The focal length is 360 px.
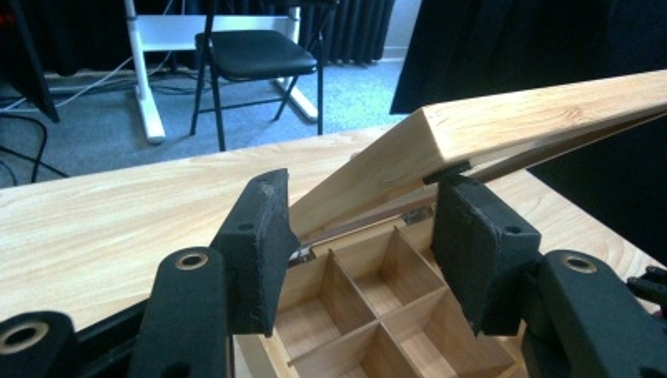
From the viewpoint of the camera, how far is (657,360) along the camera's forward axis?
49mm

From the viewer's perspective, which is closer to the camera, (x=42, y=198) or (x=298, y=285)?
(x=298, y=285)

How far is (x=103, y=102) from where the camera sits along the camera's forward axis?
1.629 metres

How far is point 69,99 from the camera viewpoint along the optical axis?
1582mm

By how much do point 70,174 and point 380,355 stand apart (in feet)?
4.557

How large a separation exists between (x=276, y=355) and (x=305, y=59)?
1.184m

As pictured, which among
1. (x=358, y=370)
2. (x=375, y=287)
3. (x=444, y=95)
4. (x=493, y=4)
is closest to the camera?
(x=358, y=370)

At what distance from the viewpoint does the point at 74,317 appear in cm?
29.1

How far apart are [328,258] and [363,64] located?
2386mm

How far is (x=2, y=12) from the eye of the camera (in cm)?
111.3

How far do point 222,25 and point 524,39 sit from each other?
1.236m

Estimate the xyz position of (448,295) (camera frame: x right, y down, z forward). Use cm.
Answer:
(9.1, 8.5, 28.8)

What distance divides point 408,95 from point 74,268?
4.523 ft

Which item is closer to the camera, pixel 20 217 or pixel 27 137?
pixel 20 217

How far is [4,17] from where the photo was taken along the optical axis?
1128mm

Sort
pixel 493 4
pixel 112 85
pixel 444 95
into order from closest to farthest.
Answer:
pixel 493 4, pixel 444 95, pixel 112 85

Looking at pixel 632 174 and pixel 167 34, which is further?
pixel 167 34

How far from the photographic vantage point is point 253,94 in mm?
1863

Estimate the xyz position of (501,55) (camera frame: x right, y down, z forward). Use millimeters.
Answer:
(662, -525, 1423)

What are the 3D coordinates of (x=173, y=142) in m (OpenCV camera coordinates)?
(-0.660, -0.193, 1.481)

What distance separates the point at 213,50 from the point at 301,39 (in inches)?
37.07

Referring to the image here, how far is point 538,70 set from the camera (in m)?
1.313

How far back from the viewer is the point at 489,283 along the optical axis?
7.5 cm
